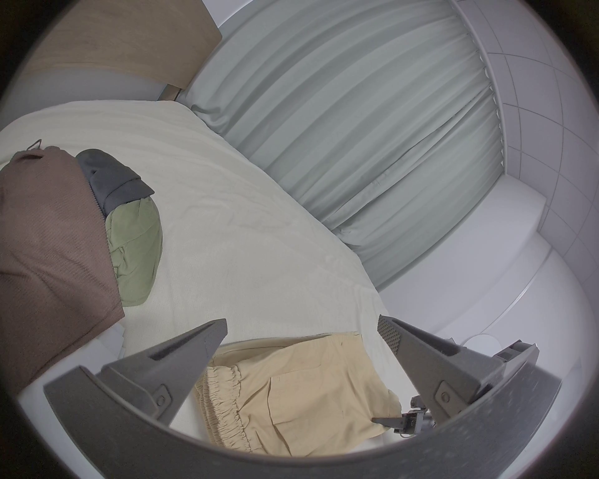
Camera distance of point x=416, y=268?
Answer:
roughly 178.7cm
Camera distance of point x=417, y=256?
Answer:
roughly 176.1cm
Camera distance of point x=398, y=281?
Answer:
roughly 188.8cm
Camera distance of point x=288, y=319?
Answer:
roughly 31.5cm
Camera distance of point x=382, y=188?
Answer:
roughly 117.6cm
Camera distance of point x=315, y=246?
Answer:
roughly 78.7cm
